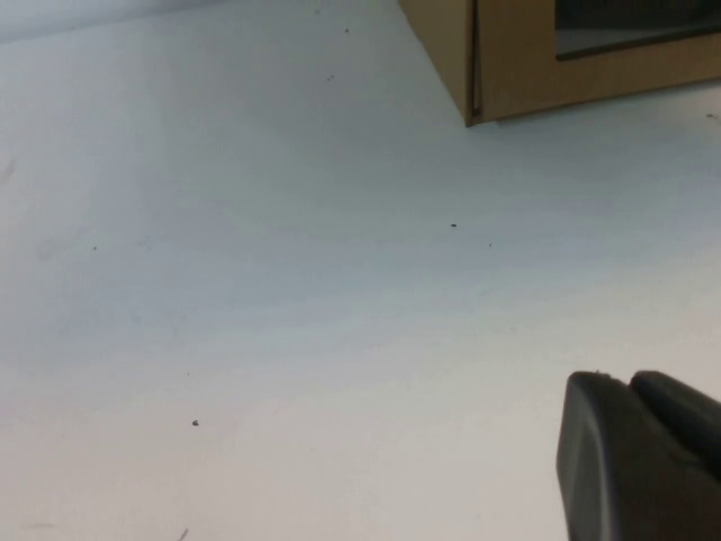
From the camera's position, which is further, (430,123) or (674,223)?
(430,123)

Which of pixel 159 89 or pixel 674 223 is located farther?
pixel 159 89

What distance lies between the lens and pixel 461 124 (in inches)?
17.19

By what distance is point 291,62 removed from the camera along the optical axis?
536 mm

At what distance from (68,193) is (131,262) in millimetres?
93

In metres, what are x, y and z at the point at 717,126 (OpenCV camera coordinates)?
(0.212, -0.089, 0.401)

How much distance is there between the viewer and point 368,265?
1.125 feet

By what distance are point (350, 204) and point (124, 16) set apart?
40.1 centimetres

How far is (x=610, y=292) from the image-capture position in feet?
1.018

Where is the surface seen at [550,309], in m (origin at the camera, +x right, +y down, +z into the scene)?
(0.088, 0.013, 0.307)

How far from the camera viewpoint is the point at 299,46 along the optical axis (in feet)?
1.829

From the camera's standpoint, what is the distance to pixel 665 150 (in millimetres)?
389

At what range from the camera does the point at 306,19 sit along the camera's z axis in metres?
0.599

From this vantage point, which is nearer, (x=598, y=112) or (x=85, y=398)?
(x=85, y=398)

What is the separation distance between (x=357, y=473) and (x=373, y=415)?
0.027 metres

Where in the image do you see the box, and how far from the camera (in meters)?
(518,56), 0.401 meters

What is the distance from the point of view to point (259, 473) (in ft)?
0.855

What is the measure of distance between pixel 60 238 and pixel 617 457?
0.367 m
